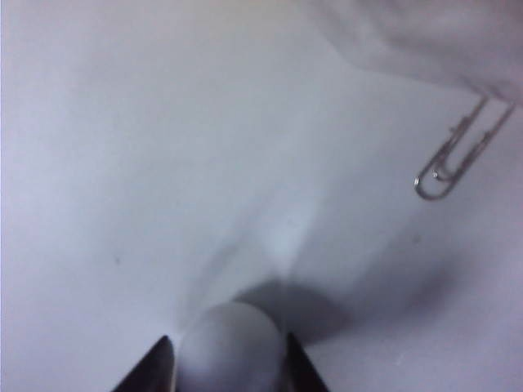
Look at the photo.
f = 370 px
What's the move from fingertips to the paper clip at (x=458, y=156), per gripper axis? Answer: right: 5.4 cm, up: 4.3 cm, forward: 2.0 cm
Quick one: fingertip distance to the rounded white cork at (x=233, y=347)? Answer: about 1.1 cm
